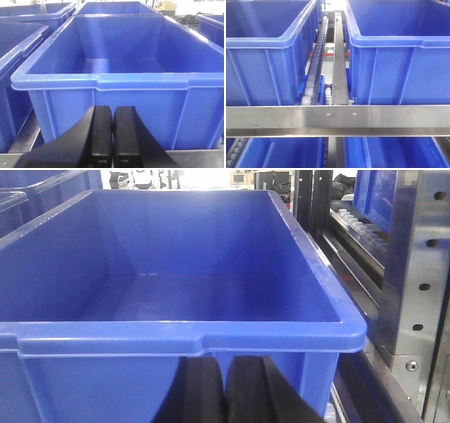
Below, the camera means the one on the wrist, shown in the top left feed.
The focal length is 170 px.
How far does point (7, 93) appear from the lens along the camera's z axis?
0.28 meters

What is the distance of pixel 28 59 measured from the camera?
0.937ft

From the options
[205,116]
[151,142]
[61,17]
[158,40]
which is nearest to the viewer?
[151,142]

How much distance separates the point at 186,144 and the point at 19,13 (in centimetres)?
85.1

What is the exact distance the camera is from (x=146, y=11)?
84.2 cm

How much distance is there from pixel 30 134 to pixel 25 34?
325 millimetres

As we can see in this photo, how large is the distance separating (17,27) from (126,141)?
1.813 feet

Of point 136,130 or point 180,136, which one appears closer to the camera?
point 136,130

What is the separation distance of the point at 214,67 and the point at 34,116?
14.99 inches

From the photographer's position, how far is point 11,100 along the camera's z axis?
0.30 metres

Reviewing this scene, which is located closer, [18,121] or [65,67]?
[18,121]

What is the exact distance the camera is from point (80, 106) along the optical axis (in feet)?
0.85

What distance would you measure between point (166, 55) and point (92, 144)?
1.796 feet

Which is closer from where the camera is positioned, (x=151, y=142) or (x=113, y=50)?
(x=151, y=142)

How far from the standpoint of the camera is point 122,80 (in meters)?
0.23

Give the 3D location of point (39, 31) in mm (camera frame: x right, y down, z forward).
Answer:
(-180, -117, 454)

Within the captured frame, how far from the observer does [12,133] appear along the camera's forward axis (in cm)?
31.6

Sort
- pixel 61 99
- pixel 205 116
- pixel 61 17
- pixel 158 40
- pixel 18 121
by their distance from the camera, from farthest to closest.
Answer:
1. pixel 158 40
2. pixel 61 17
3. pixel 18 121
4. pixel 205 116
5. pixel 61 99

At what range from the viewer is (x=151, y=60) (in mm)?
673

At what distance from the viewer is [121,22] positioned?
25.08 inches

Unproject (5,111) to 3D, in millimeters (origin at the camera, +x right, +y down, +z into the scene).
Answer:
(-167, 58, 286)

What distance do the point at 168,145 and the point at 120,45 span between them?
444mm

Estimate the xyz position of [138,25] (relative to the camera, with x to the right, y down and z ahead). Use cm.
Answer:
(11.5, -18.8, 64.3)
